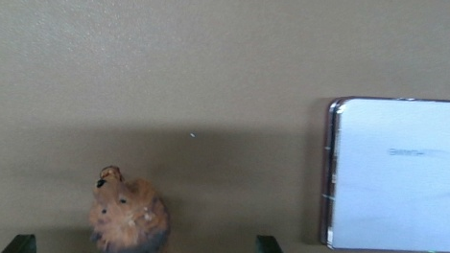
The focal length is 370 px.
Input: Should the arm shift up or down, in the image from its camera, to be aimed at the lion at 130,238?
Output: up
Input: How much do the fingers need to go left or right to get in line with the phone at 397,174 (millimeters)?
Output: 134 to the right
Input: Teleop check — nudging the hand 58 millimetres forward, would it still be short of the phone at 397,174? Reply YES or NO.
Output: NO.
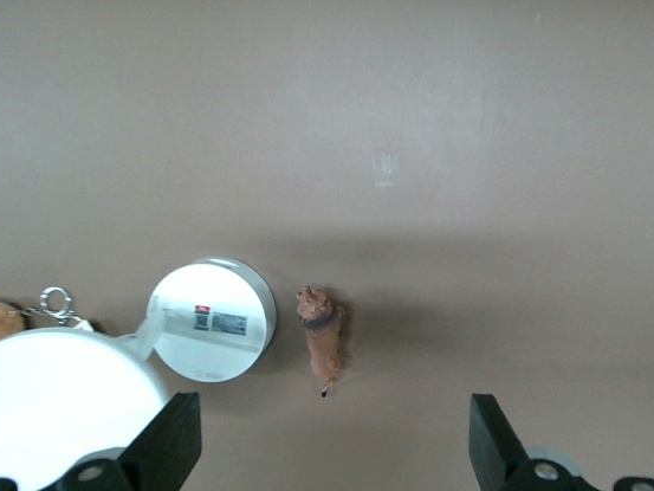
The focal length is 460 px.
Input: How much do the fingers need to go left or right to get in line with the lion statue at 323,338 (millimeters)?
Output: 28 to the left
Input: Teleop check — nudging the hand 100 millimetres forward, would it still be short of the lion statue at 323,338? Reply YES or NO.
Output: YES.
